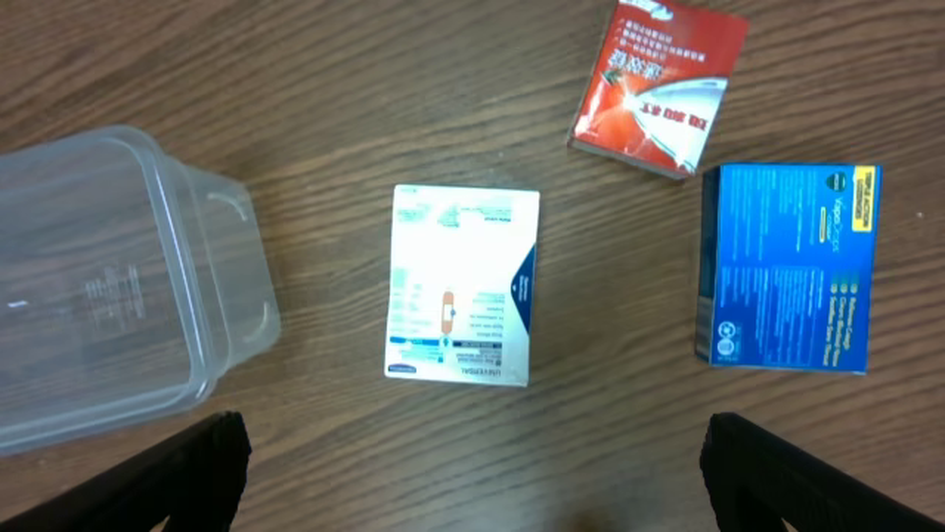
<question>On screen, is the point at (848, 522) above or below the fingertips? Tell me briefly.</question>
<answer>The point at (848, 522) appears below the fingertips in the image.</answer>
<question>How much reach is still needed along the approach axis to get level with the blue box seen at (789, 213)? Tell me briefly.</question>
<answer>Estimated 174 mm.</answer>
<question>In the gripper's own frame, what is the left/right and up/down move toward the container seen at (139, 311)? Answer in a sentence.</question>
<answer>You'd move 223 mm to the left and 91 mm down.</answer>
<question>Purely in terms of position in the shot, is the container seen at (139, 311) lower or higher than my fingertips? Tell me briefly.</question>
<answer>In the shot, the container seen at (139, 311) appears higher than the fingertips.</answer>
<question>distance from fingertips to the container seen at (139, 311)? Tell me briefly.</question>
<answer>roughly 317 mm</answer>
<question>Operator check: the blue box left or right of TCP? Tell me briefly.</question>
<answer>Confirmed: right.</answer>
